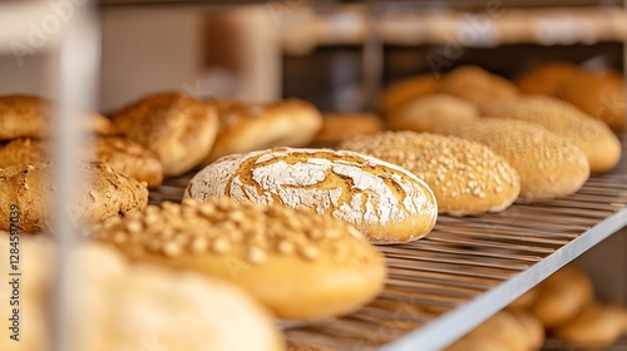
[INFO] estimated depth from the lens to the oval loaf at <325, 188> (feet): 4
